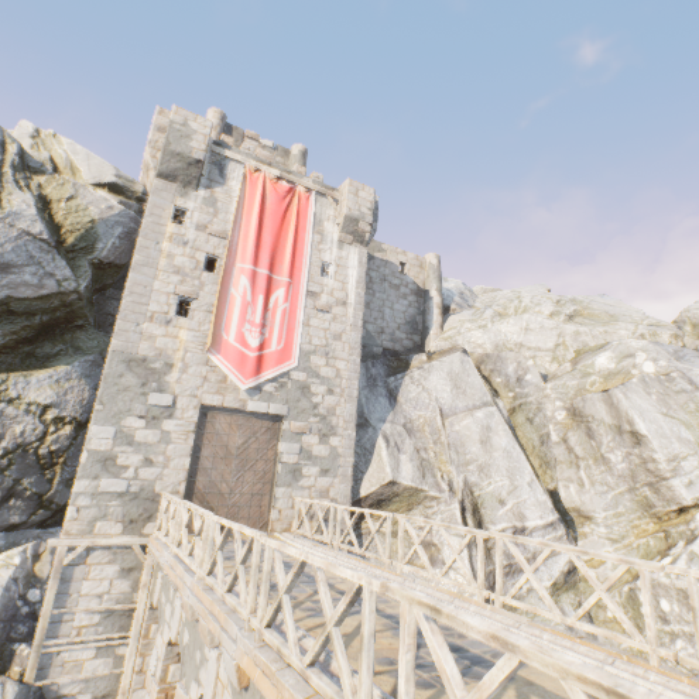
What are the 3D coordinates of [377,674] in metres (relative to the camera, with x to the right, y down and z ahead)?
(0.33, 3.61, 5.39)

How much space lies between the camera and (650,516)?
1679 centimetres

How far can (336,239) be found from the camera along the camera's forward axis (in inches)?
772

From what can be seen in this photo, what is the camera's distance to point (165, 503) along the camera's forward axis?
1361cm

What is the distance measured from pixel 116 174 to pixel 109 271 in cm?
499

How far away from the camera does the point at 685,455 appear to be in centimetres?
1694

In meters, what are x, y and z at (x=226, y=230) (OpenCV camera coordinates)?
(-4.65, -4.58, 17.13)

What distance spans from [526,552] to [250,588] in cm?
1422

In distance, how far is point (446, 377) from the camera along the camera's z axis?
21936 mm

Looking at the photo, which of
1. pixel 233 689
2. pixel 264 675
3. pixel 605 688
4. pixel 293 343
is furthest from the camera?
pixel 293 343

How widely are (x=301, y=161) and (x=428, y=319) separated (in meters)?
11.6

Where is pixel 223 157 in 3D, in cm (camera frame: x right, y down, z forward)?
(-497, -769, 1764)

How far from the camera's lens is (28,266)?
14810 millimetres

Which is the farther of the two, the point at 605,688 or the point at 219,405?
the point at 219,405

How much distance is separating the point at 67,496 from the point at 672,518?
67.7 feet

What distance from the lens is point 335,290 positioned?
62.7 ft

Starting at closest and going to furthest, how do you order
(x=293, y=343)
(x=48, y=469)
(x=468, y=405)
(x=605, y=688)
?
1. (x=605, y=688)
2. (x=48, y=469)
3. (x=293, y=343)
4. (x=468, y=405)

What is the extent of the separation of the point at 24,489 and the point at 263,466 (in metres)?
6.94

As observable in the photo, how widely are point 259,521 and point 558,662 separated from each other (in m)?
14.9

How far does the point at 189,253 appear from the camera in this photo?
16375 millimetres

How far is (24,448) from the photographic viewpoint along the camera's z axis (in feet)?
47.0

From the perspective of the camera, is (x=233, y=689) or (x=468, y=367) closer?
(x=233, y=689)

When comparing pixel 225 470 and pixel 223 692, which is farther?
pixel 225 470
